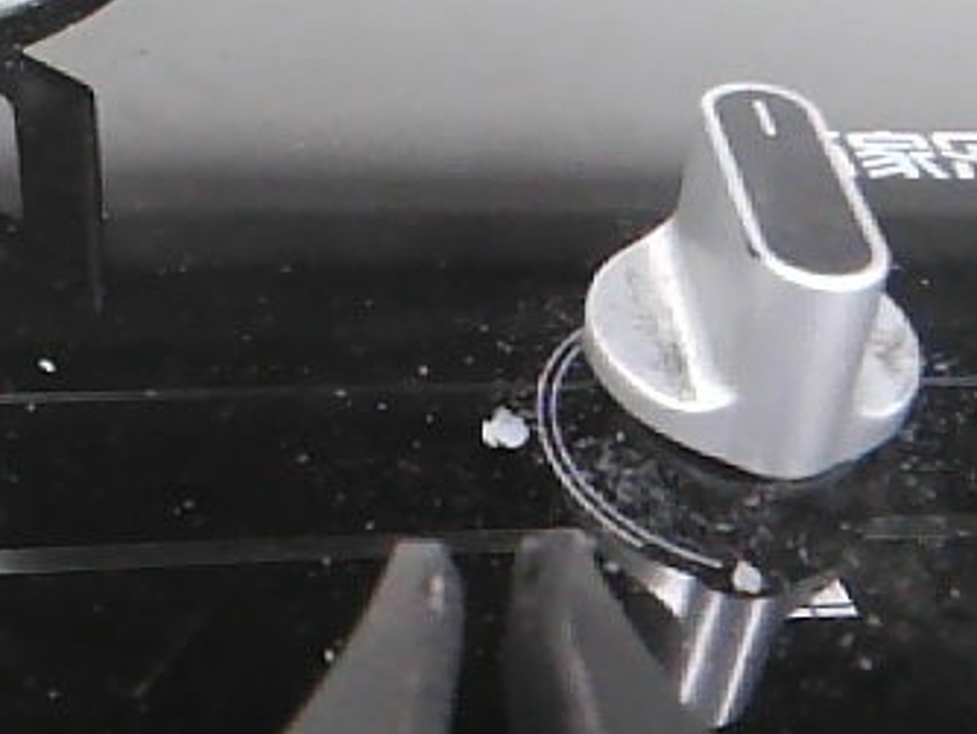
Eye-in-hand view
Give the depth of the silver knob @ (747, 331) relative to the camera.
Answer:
roughly 0.161 metres
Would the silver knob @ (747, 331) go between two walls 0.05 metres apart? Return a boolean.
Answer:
true
